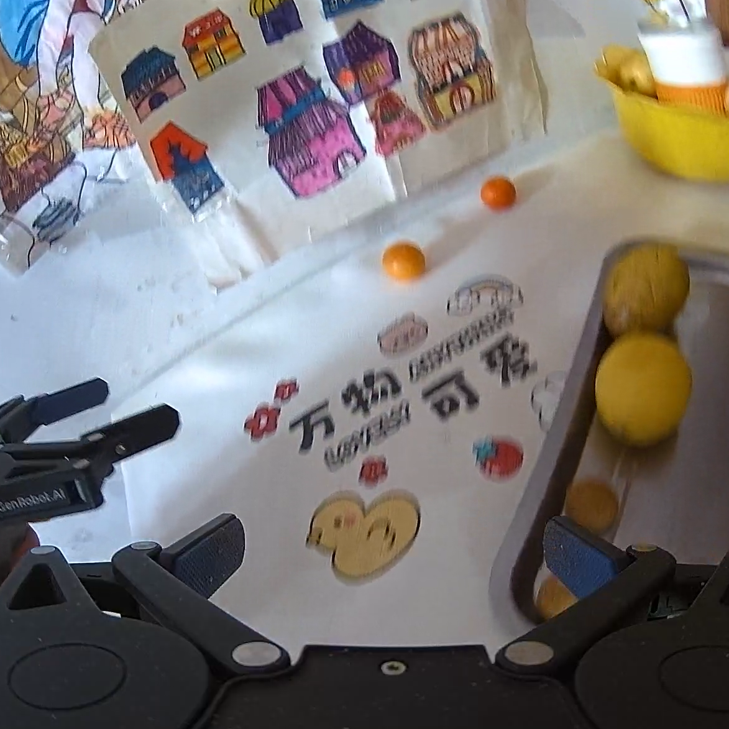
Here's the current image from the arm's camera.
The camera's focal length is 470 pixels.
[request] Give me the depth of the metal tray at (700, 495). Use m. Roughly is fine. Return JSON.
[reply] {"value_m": 0.22}
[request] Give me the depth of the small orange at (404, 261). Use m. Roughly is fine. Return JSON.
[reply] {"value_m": 0.37}
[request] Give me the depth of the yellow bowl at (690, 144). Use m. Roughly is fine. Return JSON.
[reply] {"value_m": 0.30}
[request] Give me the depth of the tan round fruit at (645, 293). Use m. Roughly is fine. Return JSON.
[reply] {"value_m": 0.25}
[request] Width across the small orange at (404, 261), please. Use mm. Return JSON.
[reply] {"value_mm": 36}
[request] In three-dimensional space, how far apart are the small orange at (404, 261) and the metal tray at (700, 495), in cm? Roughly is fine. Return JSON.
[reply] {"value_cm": 28}
